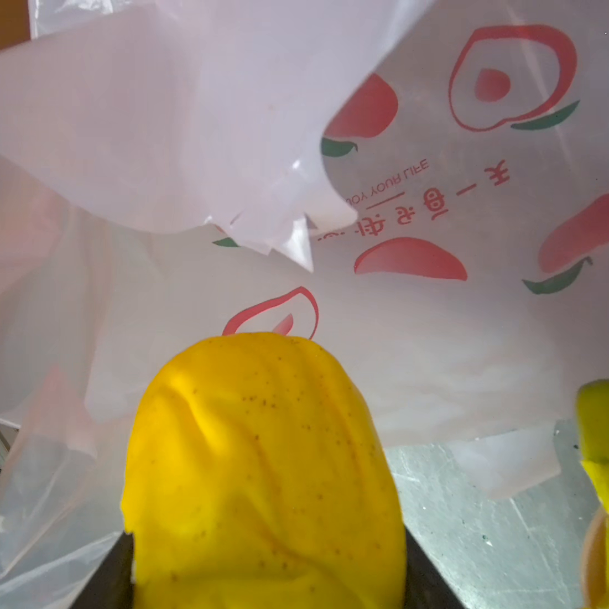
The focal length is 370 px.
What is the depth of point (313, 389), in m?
0.085
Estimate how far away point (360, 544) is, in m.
0.069
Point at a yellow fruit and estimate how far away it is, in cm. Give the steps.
Location: (263, 488)
Opposite edges: (121, 498), (398, 498)
Size in pixels = 398 − 121 = 277 px
Real size ≈ 5.7 cm
Distance = focal length × real size / size in pixels = 370 × 5.7 / 277 = 7.6 cm
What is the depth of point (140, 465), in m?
0.078
